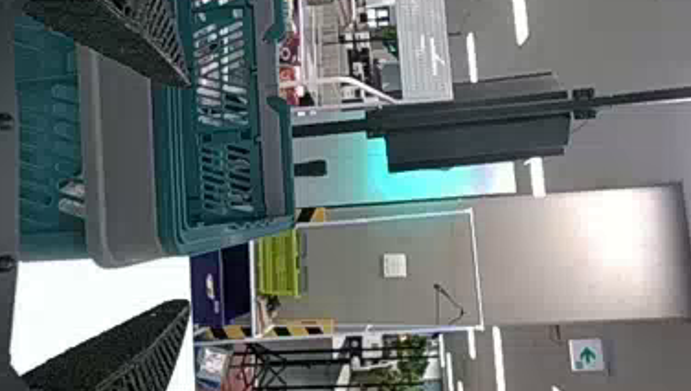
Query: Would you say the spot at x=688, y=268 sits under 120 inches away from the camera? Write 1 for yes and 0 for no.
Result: 1
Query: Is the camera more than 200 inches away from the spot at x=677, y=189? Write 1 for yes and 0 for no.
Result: 0
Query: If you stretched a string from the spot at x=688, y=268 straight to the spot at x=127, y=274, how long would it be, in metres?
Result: The 3D distance between the spot at x=688, y=268 and the spot at x=127, y=274 comes to 2.562 metres.
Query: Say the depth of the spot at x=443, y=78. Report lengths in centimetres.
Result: The camera is separated from the spot at x=443, y=78 by 155.2 centimetres.
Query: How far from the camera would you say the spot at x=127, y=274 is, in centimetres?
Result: The spot at x=127, y=274 lies at roughly 59.2 centimetres from the camera.
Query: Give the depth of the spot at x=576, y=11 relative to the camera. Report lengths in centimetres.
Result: The spot at x=576, y=11 sits 306.0 centimetres from the camera.
